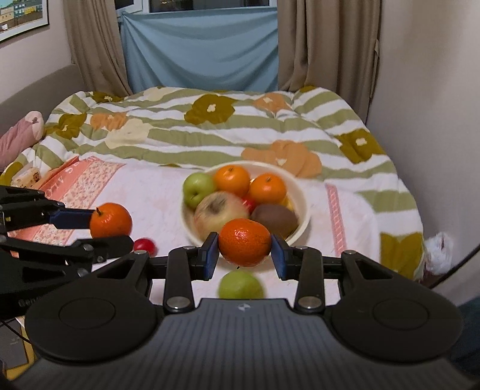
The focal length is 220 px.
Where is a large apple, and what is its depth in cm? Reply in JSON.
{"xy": [220, 207], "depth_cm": 28.0}
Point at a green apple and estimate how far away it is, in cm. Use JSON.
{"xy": [199, 184], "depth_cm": 32.0}
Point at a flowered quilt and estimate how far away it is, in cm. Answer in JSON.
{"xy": [307, 132], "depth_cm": 84.5}
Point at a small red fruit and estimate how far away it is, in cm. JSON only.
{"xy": [142, 244], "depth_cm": 28.5}
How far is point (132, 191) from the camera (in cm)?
40.0
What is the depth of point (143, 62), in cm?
137.6
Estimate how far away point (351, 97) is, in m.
1.264
